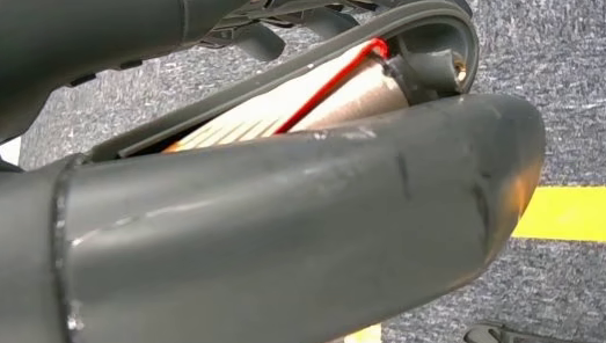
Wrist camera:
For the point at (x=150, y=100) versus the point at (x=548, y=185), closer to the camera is the point at (x=548, y=185).
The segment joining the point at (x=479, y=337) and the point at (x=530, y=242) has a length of 14 cm.
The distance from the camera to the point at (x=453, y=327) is 71 cm.
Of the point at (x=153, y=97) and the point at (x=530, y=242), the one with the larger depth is the point at (x=153, y=97).
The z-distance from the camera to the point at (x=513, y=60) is 66 cm.
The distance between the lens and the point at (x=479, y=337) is 67 cm.
